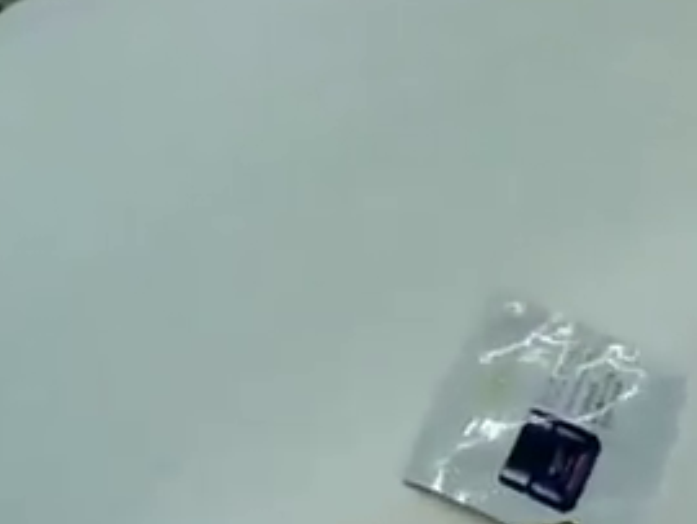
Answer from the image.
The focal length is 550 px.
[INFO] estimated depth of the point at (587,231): 0.175 metres.
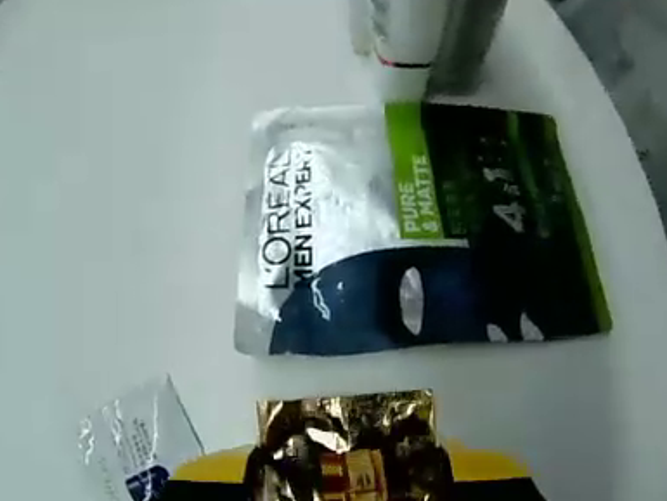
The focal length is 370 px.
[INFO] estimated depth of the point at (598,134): 0.172 metres.
